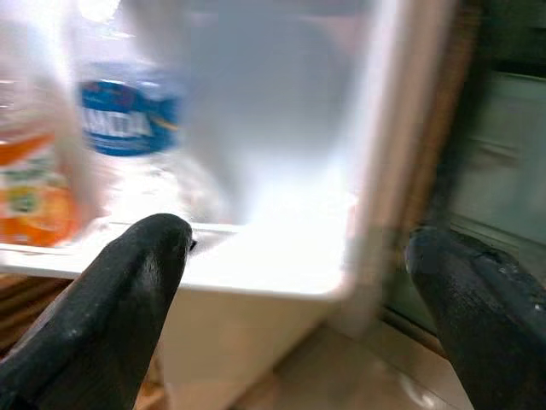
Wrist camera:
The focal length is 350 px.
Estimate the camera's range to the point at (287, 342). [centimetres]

That's 88.8 centimetres.

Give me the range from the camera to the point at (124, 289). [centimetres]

6.4 centimetres or so.

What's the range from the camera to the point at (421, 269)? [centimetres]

Estimated at 9.1 centimetres.

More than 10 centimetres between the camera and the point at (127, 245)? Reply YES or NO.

NO

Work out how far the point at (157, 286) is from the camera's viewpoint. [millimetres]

Somewhere near 78 millimetres.

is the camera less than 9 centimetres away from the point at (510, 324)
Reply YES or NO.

YES

